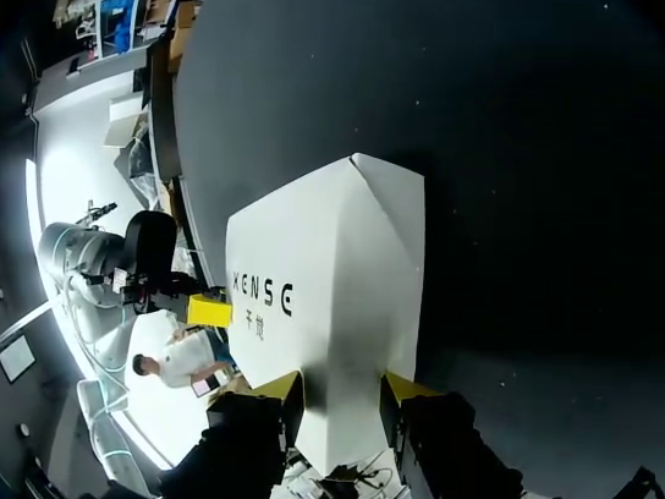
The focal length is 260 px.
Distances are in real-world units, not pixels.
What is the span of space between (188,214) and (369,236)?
1364mm

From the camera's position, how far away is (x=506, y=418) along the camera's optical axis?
10.3 cm

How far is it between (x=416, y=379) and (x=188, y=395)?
3.41 meters

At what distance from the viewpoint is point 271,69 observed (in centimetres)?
18.7

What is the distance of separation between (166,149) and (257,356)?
1.92 m

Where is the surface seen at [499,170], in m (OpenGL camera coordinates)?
(0.069, 0.035, -0.088)

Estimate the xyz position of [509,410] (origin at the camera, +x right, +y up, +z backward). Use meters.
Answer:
(0.104, -0.091, -0.102)

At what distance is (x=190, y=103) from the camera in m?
0.45

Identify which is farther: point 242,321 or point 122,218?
point 122,218

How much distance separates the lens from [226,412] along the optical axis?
6.6 cm

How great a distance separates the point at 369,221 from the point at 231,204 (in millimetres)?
310

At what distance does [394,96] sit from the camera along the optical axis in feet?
0.38

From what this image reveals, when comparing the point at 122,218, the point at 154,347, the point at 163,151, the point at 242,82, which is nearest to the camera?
the point at 242,82

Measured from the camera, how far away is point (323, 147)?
16.9 centimetres

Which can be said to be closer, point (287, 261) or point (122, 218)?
point (287, 261)

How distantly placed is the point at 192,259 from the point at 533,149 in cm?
143.0

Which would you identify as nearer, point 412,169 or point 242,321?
point 412,169

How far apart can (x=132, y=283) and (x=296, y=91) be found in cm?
23.3

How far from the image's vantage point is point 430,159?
0.369 ft

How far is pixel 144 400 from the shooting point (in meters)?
2.15

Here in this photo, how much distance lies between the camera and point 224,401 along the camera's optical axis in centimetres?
7.1

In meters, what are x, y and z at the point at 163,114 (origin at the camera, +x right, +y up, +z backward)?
(-1.261, 1.053, -1.430)

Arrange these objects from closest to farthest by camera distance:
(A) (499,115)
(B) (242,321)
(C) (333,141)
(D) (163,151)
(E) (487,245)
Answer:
(A) (499,115) → (E) (487,245) → (C) (333,141) → (B) (242,321) → (D) (163,151)
